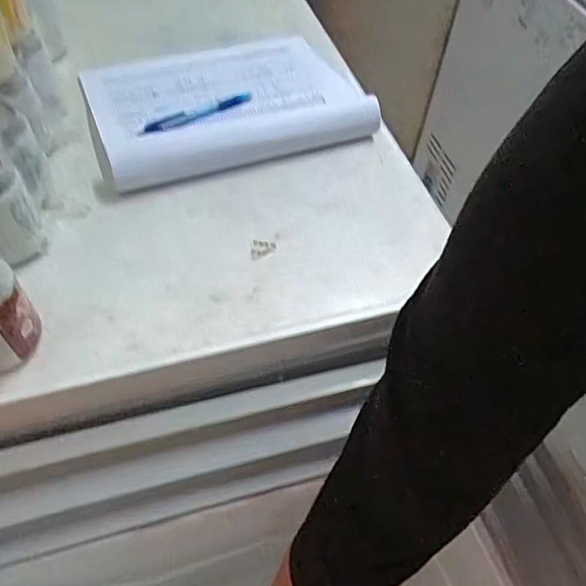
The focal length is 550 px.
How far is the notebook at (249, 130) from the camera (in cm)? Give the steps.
Edge pixels: (97, 158), (376, 96)
Actual size ~ 33.1 cm
Size in pixels = sqrt((376 - 97)**2 + (158 - 96)**2) = 286 px
Depth = focal length * actual size / size in pixels = 550 * 33.1 / 286 = 63.7 cm
